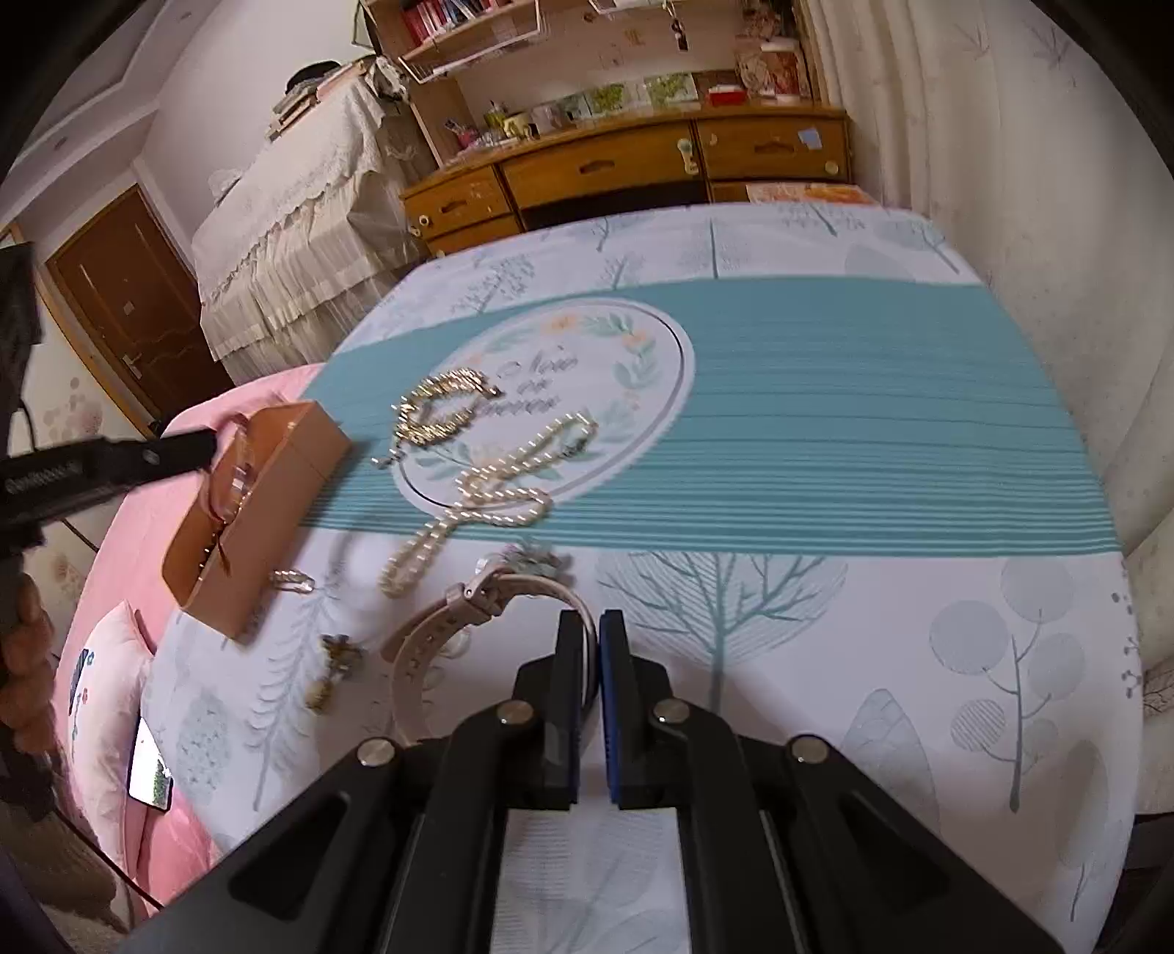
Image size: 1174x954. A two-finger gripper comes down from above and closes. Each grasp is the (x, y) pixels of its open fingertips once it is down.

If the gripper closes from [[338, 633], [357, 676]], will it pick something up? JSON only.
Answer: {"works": true}

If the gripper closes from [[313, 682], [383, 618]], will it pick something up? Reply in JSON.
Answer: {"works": true}

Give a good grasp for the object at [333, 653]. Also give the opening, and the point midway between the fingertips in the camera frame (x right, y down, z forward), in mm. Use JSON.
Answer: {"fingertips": [[332, 688], [362, 621]], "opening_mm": 38, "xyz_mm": [-119, 73, 188]}

